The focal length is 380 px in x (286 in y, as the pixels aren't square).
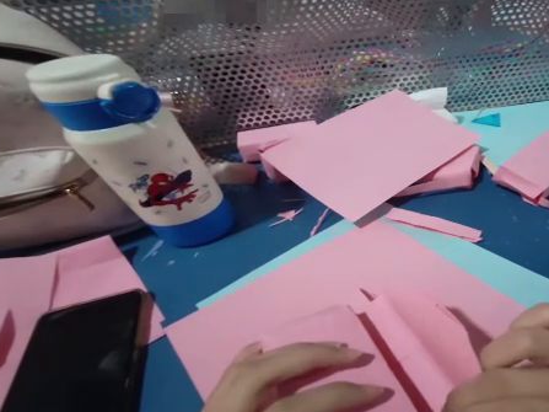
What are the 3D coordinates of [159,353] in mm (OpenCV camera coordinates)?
(-77, 141, 329)

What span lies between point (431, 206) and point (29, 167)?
0.349m

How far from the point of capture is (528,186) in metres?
0.324

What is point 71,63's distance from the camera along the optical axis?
11.69 inches

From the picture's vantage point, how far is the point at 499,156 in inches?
15.64

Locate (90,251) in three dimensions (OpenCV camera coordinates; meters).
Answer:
(-0.156, 0.052, 0.411)

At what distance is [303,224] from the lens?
0.399 metres

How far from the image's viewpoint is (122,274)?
0.402 m

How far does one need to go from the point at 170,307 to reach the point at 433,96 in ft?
1.355

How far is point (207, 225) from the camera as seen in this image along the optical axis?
0.404 meters

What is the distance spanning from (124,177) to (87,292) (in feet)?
0.460

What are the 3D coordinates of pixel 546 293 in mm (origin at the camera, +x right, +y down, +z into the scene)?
(205, 92, 257)

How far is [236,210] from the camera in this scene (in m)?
0.456

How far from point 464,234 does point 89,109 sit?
320mm

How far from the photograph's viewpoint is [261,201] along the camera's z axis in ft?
1.507

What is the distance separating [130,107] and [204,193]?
0.117 m

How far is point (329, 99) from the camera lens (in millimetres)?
581
